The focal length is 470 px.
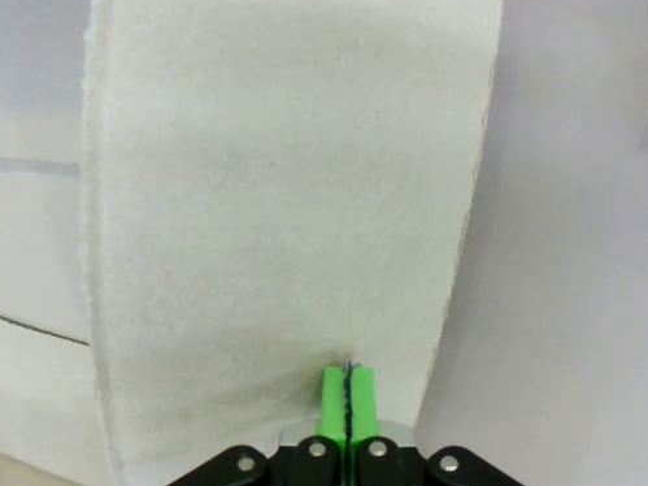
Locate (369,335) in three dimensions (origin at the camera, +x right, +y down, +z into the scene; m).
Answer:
(0.014, 0.029, 0.141)

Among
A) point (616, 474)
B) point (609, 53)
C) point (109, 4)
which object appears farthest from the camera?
point (616, 474)

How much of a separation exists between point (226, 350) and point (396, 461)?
60 millimetres

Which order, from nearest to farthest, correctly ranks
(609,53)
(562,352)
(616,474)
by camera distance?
(609,53)
(562,352)
(616,474)

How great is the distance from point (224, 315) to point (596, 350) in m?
0.193

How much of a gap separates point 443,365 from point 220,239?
0.144 metres

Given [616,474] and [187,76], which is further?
[616,474]

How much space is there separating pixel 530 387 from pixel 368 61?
186 mm

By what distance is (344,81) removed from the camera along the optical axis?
113mm

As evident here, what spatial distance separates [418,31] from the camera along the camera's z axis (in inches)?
4.45

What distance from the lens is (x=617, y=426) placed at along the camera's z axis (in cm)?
22.0

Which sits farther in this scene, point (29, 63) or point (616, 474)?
point (616, 474)

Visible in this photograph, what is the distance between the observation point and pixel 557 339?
0.208 metres

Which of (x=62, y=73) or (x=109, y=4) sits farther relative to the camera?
(x=62, y=73)

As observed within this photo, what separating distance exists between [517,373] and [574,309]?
4.3 cm

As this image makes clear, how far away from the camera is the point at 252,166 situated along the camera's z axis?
0.114 metres

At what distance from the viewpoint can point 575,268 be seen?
0.197m

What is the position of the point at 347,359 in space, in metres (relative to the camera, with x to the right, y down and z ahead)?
(0.007, 0.036, 0.141)

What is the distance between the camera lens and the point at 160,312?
0.390 ft

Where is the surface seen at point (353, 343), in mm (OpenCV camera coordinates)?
(9, 31, 140)

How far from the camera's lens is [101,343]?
0.385ft

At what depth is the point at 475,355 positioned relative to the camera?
213mm
